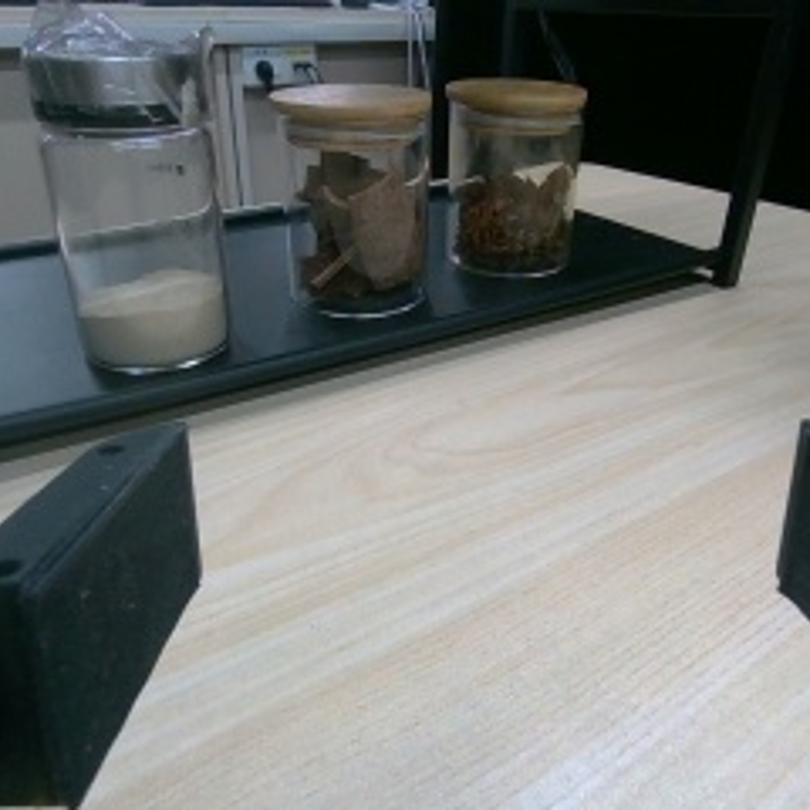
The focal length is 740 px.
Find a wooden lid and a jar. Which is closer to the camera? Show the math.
Wooden lid: at (322, 106), depth ≈ 27.8 cm
Jar: at (514, 116), depth ≈ 32.8 cm
Compare the depths: 27.8 < 32.8
Answer: wooden lid
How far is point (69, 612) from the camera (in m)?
0.070
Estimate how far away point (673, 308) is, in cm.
36.5
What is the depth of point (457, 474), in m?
0.235
